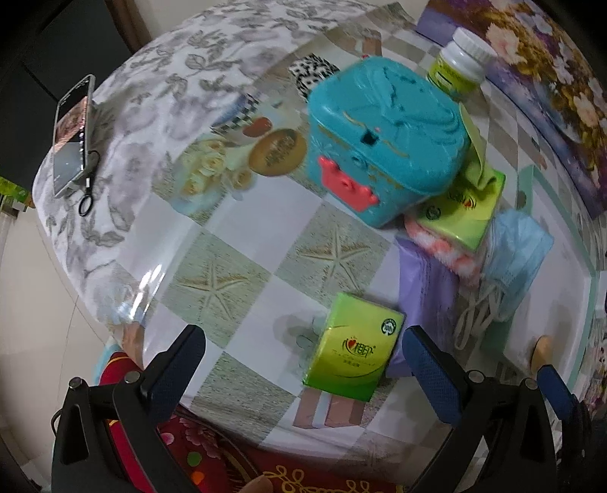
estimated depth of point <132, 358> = 5.8 inches
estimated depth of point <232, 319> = 6.1 inches
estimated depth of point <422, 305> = 5.5 inches
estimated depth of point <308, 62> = 5.7 inches
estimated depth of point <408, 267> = 6.1 inches
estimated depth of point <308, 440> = 5.5 inches
